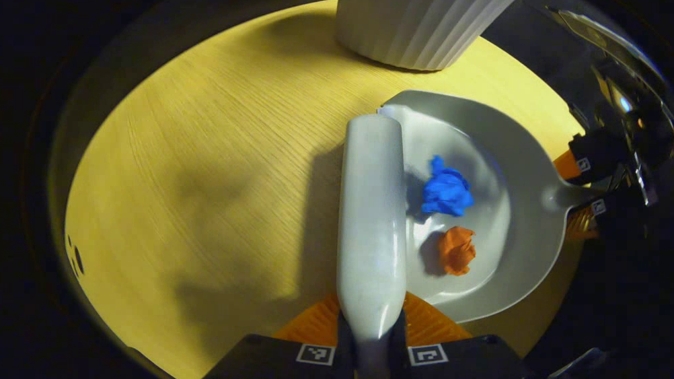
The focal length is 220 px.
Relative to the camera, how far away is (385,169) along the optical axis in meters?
0.12

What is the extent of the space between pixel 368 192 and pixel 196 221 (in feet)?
0.45

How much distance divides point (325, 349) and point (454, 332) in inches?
2.43

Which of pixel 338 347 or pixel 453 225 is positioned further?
pixel 453 225

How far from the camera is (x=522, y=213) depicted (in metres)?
0.14

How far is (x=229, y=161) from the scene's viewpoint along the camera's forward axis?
15.8cm

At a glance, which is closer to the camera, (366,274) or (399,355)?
(399,355)

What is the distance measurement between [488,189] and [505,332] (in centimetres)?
16.9

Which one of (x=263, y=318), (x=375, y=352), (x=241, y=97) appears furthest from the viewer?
(x=241, y=97)

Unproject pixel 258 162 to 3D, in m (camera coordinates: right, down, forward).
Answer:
(-0.061, -0.024, 0.158)

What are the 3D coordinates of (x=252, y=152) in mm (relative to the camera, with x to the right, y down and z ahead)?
(-68, -33, 161)

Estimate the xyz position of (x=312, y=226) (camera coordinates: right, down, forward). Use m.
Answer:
(-0.018, 0.029, 0.148)

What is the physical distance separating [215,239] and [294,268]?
0.216ft

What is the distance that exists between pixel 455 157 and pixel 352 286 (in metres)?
0.14

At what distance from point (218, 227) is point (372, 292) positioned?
0.12 metres

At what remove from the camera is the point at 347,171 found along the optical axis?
4.86 inches

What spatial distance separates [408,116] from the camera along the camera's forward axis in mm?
164

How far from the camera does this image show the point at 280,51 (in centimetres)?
19.8

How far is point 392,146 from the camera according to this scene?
4.91 inches

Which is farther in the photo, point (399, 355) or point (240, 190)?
point (240, 190)

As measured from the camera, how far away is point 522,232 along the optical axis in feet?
0.43

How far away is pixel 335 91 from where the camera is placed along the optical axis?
184mm

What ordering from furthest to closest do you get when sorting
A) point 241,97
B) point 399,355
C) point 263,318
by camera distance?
point 241,97
point 263,318
point 399,355
